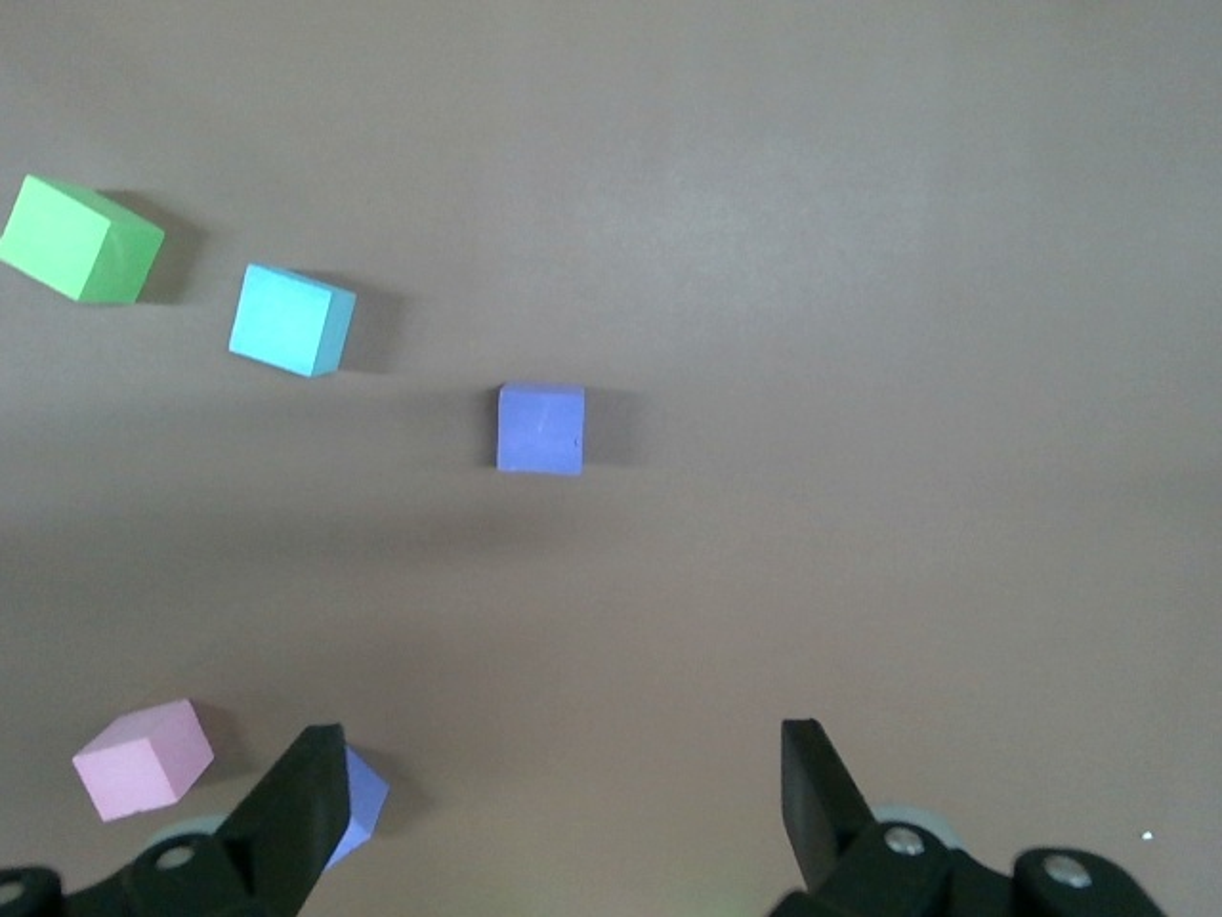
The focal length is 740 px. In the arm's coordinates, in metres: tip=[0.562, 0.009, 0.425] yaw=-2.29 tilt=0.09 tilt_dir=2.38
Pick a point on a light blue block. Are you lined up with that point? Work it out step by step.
Light blue block: at (291, 325)
Spot straight below the gripper: (597, 428)
Gap right in the image ≈ -0.208 m
Gap up in the image ≈ 0.085 m
Image right, in the arm's axes = (cos(yaw), sin(yaw)) = (cos(-2.29), sin(-2.29)) = (-0.659, -0.752)
Image up, in the arm's axes = (-sin(yaw), cos(yaw)) = (0.752, -0.659)
Move = gap right × image right + gap up × image up = -0.208 × (-0.659, -0.752) + 0.085 × (0.752, -0.659) = (0.201, 0.100) m
Goal = tip + move = (0.562, 0.009) + (0.201, 0.100) = (0.763, 0.109) m
Length of the move = √(0.201² + 0.100²) = 0.225 m
Lined up (within 0.02 m)? 0.225 ≥ 0.02, so no
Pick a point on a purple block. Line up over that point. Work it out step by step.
Purple block: at (541, 419)
Spot straight below the gripper: (597, 428)
Gap right in the image ≈ -0.039 m
Gap up in the image ≈ 0.017 m
Image right, in the arm's axes = (cos(yaw), sin(yaw)) = (cos(-2.29), sin(-2.29)) = (-0.659, -0.752)
Image up, in the arm's axes = (-sin(yaw), cos(yaw)) = (0.752, -0.659)
Move = gap right × image right + gap up × image up = -0.039 × (-0.659, -0.752) + 0.017 × (0.752, -0.659) = (0.038, 0.018) m
Goal = tip + move = (0.562, 0.009) + (0.038, 0.018) = (0.600, 0.027) m
Length of the move = √(0.038² + 0.018²) = 0.042 m
Lined up before the move (within 0.02 m)? 0.042 ≥ 0.02, so no
